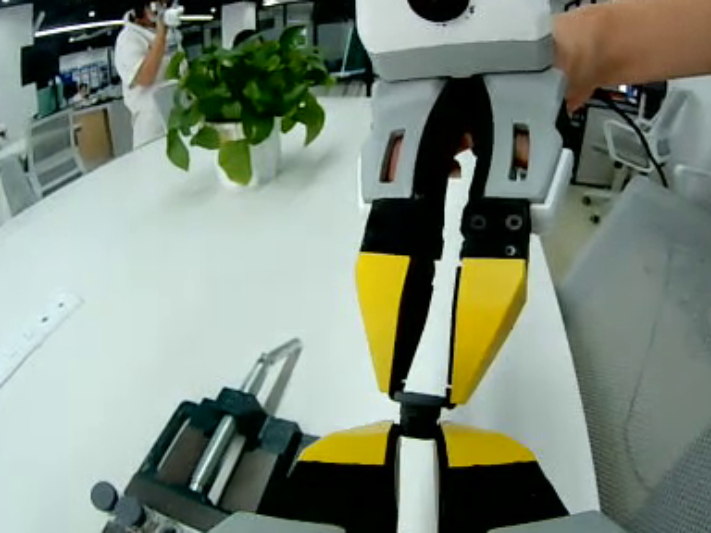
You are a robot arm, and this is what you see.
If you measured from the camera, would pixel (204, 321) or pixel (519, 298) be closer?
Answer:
Pixel (519, 298)
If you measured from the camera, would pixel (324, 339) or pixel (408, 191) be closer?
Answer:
Pixel (408, 191)
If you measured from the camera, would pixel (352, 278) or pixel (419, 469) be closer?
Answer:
Pixel (419, 469)
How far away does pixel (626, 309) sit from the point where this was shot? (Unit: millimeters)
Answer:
280mm
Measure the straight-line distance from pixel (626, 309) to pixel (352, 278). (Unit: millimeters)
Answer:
291mm
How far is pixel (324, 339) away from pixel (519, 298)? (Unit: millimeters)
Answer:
268mm
